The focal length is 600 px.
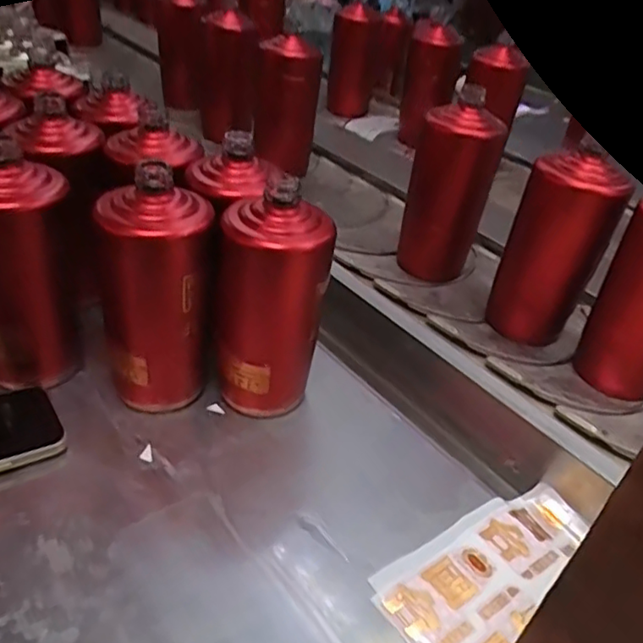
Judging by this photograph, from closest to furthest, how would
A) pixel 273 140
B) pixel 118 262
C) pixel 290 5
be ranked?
pixel 118 262 < pixel 273 140 < pixel 290 5

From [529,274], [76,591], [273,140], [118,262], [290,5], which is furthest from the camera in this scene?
[290,5]

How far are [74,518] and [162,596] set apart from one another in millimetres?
82

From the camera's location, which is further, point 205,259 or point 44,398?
point 44,398

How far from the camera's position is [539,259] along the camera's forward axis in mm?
553

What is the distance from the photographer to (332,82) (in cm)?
110.5

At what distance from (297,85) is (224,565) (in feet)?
1.988

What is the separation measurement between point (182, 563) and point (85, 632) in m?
0.066

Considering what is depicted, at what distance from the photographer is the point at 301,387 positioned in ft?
1.687

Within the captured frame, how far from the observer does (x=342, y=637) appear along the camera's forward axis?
36.2cm

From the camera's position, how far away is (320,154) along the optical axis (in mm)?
922

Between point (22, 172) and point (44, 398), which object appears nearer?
point (22, 172)

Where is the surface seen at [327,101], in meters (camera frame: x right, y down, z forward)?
(0.012, -0.410, 1.121)

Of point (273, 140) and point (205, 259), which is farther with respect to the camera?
point (273, 140)

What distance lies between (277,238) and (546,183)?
25.3 centimetres

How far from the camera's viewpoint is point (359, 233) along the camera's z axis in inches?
28.74

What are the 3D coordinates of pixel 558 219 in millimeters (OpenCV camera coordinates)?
(209, -90, 530)

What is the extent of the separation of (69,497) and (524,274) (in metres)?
0.429

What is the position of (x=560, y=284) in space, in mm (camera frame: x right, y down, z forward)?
(218, -33, 548)

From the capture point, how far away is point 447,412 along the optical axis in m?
0.552

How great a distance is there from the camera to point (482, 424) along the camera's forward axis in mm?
537

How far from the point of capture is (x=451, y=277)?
677 millimetres

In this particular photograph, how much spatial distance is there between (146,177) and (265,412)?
210 millimetres
